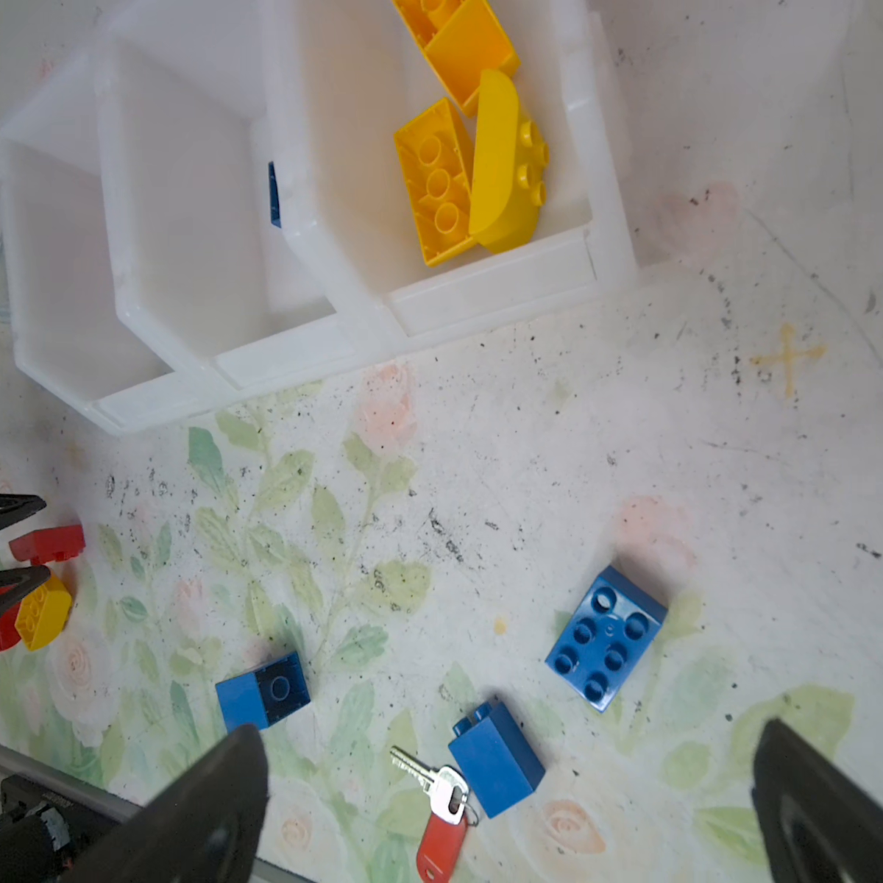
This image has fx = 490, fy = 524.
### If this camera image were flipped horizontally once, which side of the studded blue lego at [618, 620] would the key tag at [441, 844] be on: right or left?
right

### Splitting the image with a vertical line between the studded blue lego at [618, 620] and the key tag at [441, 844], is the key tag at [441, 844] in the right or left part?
left

